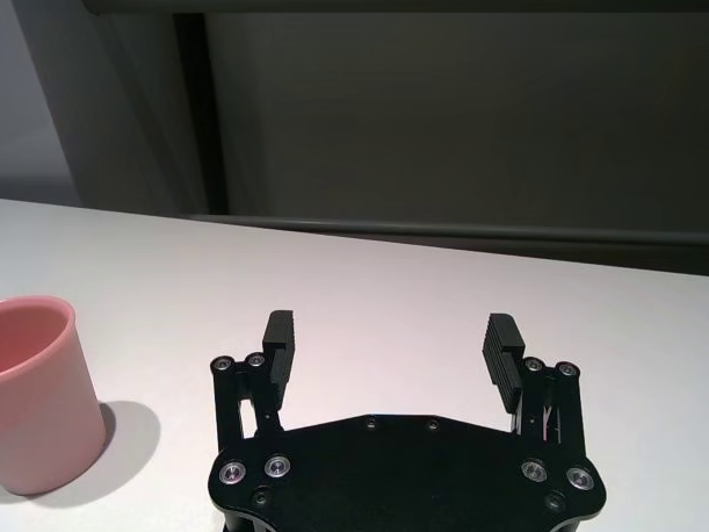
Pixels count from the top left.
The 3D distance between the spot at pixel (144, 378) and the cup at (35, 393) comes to 0.103 metres.
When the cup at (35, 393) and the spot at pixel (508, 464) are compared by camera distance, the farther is the cup at (35, 393).
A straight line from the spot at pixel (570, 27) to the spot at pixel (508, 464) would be 0.840 metres long.
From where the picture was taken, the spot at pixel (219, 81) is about 0.882 metres away.
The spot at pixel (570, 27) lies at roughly 0.747 metres from the camera.
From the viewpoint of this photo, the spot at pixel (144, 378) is 0.307 metres away.
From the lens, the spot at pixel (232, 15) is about 0.811 metres away.
